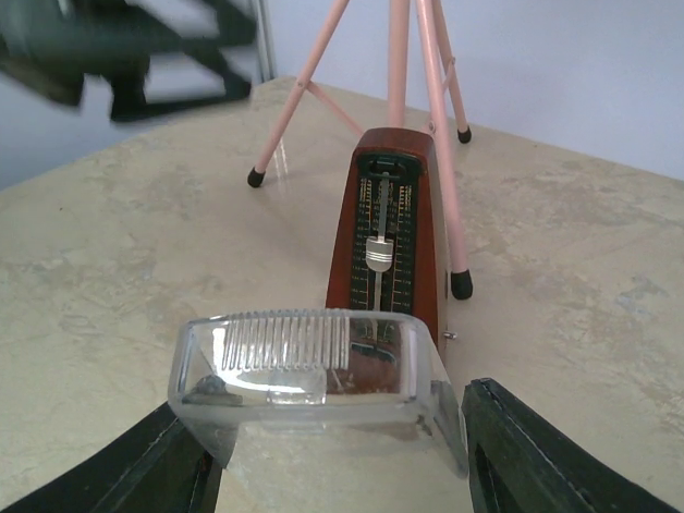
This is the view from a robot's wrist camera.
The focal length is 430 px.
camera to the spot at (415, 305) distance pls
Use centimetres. 25.0
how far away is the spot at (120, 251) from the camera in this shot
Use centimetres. 47.4
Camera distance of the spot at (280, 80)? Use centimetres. 86.7
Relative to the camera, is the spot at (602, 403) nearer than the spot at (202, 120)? yep
